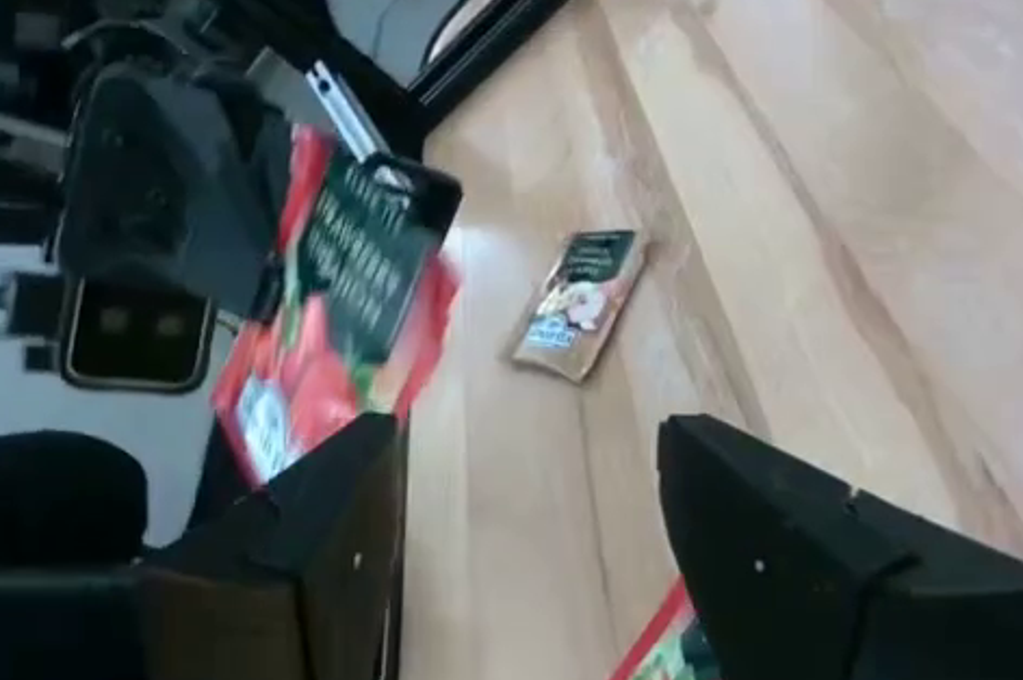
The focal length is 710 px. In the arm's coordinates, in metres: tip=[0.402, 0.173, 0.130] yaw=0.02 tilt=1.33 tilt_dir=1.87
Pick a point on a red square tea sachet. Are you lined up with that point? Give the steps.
Red square tea sachet: at (334, 306)
Going straight down, the gripper lands at: (917, 665)
Offset right in the image ≈ -0.026 m
Offset up in the image ≈ 0.033 m
Image right, in the arm's axes = (cos(yaw), sin(yaw)) = (cos(0.02), sin(0.02)) = (1.000, 0.020)
Image up, in the arm's axes = (-sin(yaw), cos(yaw)) = (-0.020, 1.000)
Move = offset right × image right + offset up × image up = -0.026 × (1.000, 0.020) + 0.033 × (-0.020, 1.000) = (-0.027, 0.032) m
Target = tip + move = (0.402, 0.173) + (-0.027, 0.032) = (0.375, 0.205) m
Distance to move = √((-0.027)² + 0.032²) = 0.042 m
Lined up (within 0.02 m)? 0.042 ≥ 0.02, so no
